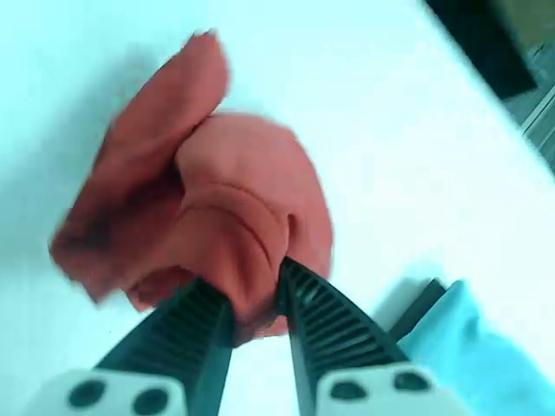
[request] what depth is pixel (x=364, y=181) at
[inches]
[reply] 13.0 in
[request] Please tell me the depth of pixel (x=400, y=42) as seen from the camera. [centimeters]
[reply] 34.8 cm
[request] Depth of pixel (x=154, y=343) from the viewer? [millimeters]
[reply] 92 mm
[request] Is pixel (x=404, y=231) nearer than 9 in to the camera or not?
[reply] no
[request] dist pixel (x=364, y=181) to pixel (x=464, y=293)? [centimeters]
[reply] 11.6 cm
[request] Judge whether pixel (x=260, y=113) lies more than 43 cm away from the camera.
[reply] no
